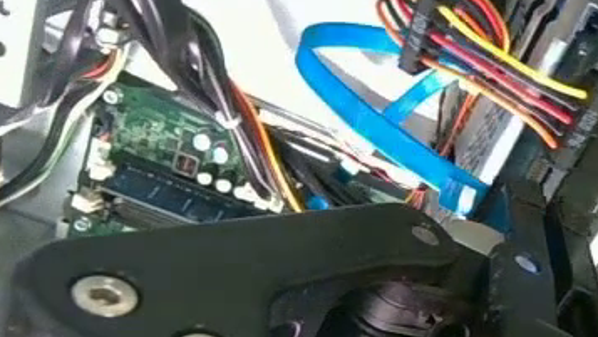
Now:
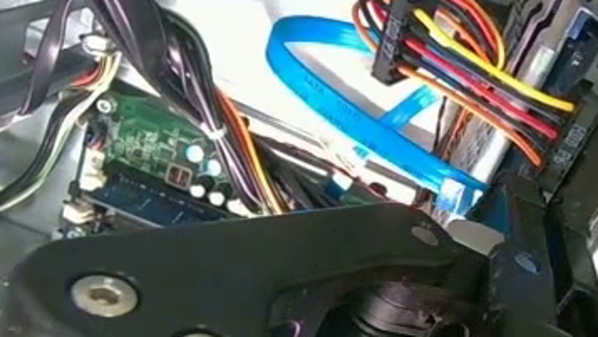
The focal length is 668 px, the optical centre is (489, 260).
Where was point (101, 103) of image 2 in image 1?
[108, 94]
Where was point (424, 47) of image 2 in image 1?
[447, 40]
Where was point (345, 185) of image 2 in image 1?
[353, 170]
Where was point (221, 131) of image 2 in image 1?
[236, 121]
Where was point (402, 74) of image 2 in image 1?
[425, 65]
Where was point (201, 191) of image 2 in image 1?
[208, 179]
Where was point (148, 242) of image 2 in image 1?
on the gripper
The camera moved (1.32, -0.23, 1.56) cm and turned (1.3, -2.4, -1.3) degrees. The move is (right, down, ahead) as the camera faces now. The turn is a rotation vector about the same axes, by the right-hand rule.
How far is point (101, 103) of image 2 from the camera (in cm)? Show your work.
In image 1: (108, 94)
Lens distortion: small
Corrected for the turn = (108, 94) rotated by (-1.3, 2.4, 1.3) degrees = (150, 105)
Shift in x = 150 - 101 = 49 px
Pixels from centre = 150 - 489 = -339 px
Depth = (focal length × move right - pixels from centre × move ahead) / shift = (668 × 1.32 - (-339) × 1.56) / 49 = (881.76 - (-528.84)) / 49 = 1410.6 / 49 = 28.8 cm
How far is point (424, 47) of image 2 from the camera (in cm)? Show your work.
In image 1: (447, 40)
Lens distortion: small
Corrected for the turn = (447, 40) rotated by (-1.3, 2.4, 1.3) degrees = (480, 56)
Shift in x = 480 - 424 = 56 px
Pixels from centre = 480 - 489 = -9 px
Depth = (focal length × move right - pixels from centre × move ahead) / shift = (668 × 1.32 - (-9) × 1.56) / 56 = (881.76 - (-14.04)) / 56 = 895.8 / 56 = 16.0 cm
